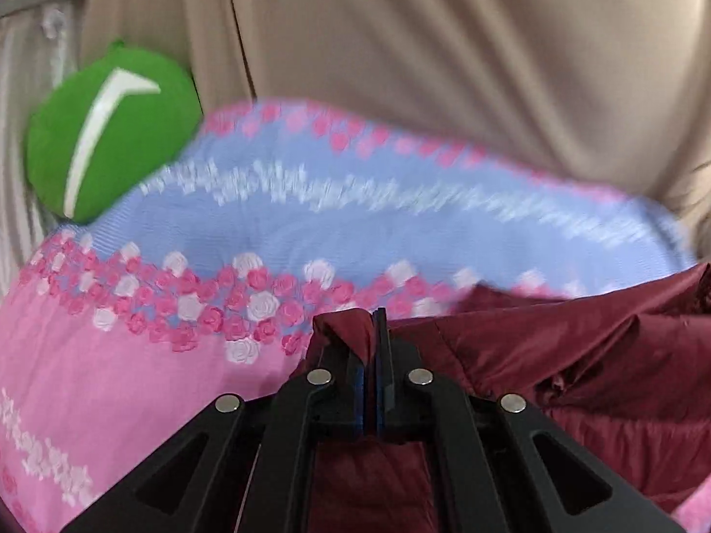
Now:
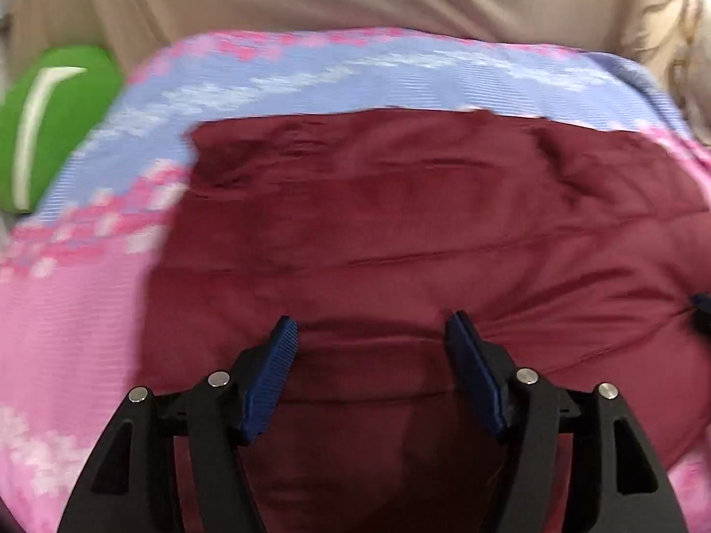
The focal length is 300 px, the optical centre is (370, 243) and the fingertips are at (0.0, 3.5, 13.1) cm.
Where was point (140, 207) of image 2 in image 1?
[225, 302]
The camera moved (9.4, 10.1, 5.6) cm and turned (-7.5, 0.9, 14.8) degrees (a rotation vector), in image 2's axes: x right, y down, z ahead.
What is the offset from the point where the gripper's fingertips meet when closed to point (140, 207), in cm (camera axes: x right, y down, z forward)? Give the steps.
Same point in image 1: (225, 302)
Lens distortion: too large to triangulate
Estimated depth ~ 23.4 cm
Right of the camera ~ -23.3 cm
Down from the camera ~ -3.7 cm
From the fingertips = (right, down, depth) - fingertips = (-23.3, -3.7, 23.4) - (0.0, 3.5, 13.1) = (-23.3, -7.2, 10.3) cm
Would the fingertips close on that exact spot? no
